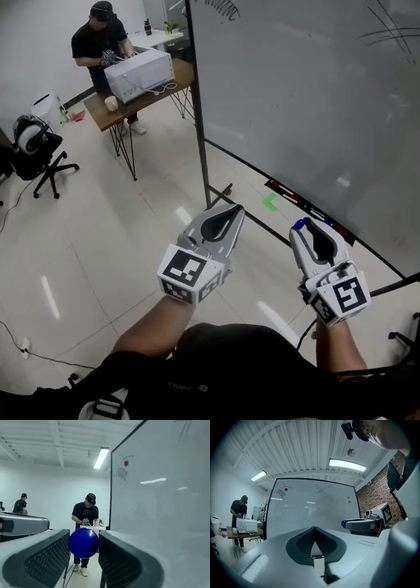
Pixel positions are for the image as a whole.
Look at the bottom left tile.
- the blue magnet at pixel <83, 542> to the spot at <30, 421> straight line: 107 inches
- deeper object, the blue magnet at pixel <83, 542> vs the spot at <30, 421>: the spot at <30, 421>
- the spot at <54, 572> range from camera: 3 inches
